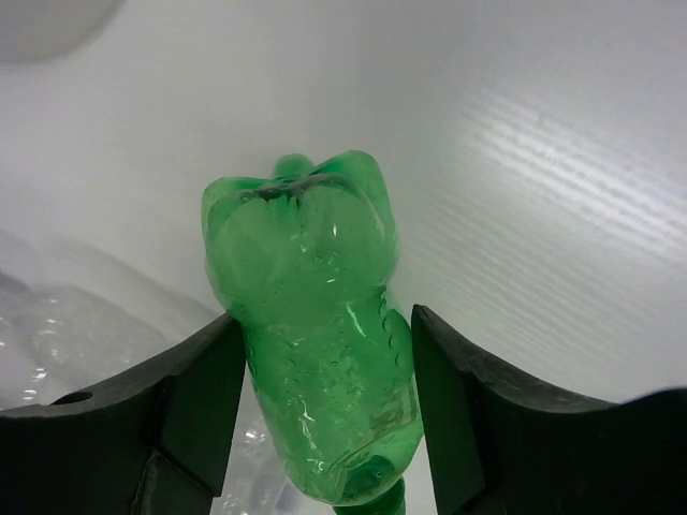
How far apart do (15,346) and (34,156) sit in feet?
0.406

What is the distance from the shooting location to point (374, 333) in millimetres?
148

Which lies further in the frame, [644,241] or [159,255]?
[159,255]

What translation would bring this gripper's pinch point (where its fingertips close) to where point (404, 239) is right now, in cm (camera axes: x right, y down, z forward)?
(3.5, -3.0, 6.7)

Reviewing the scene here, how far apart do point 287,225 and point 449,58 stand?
0.126 m

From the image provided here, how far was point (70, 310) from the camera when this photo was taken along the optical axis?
0.258m

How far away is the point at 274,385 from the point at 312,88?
15.1 centimetres

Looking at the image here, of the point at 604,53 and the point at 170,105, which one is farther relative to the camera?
the point at 170,105

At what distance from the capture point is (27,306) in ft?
0.870

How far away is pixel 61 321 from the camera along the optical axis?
261mm

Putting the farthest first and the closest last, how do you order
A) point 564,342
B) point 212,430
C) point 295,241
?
1. point 564,342
2. point 295,241
3. point 212,430

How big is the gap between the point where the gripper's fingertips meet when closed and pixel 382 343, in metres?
0.021

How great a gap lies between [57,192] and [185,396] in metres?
0.233

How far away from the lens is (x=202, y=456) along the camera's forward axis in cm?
6.6

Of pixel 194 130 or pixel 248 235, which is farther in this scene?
pixel 194 130

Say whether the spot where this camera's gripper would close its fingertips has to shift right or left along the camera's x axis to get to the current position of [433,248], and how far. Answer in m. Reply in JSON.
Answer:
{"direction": "right", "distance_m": 0.049}

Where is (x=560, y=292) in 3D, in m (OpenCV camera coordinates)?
(0.105, 0.016, 0.206)

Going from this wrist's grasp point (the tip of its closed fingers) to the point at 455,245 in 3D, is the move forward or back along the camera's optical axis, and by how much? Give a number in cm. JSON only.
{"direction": "forward", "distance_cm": 6.2}

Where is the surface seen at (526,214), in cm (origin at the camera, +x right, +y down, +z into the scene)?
(8.7, -2.2, 20.3)

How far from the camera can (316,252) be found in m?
0.134

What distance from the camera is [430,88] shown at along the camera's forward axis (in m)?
0.202

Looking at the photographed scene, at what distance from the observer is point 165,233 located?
0.240 m

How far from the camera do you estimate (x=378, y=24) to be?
0.660ft

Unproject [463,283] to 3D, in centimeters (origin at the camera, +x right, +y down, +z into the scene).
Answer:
(5.9, 1.2, 21.4)

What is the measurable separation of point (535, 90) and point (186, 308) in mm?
214

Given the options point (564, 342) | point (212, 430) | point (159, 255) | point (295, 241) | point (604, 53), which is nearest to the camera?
point (212, 430)
